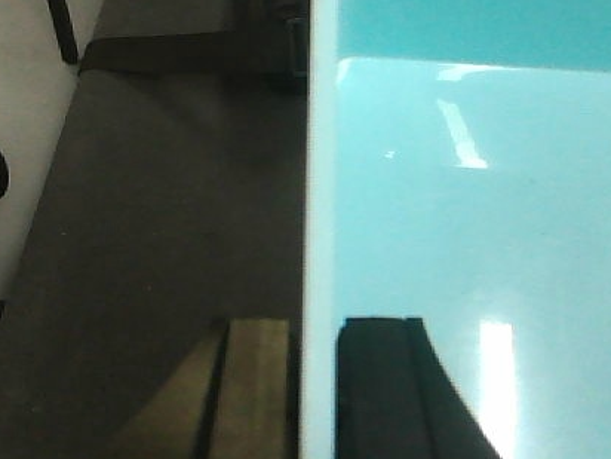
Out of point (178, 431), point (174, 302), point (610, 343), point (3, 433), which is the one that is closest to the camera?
point (178, 431)

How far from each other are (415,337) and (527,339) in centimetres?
11.4

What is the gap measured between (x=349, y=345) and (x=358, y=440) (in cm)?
1.7

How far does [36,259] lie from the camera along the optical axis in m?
0.50

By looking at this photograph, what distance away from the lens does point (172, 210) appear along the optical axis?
621mm

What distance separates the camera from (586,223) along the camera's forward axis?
0.695 feet

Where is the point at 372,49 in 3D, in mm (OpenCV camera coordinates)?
(21, -57, 228)

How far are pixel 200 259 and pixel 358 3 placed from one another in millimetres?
404

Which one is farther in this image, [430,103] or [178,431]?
[430,103]

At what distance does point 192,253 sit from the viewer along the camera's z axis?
0.60 metres

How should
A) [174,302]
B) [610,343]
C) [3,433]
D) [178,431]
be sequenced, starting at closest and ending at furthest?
1. [178,431]
2. [610,343]
3. [3,433]
4. [174,302]

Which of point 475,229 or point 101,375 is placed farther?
point 101,375

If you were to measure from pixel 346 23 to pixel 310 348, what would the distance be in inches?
5.81

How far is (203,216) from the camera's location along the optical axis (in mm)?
619

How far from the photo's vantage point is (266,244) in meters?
0.60

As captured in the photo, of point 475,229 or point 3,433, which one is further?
point 3,433

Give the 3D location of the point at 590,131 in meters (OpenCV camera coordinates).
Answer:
(0.086, -0.030, 0.221)

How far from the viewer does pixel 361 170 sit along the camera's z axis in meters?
0.21

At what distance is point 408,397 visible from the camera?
86 millimetres

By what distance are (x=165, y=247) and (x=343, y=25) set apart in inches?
16.08

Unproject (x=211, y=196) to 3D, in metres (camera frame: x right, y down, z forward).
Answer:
(-0.082, -0.028, 0.632)

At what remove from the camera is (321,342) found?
9.2 centimetres

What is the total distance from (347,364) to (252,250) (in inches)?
20.06
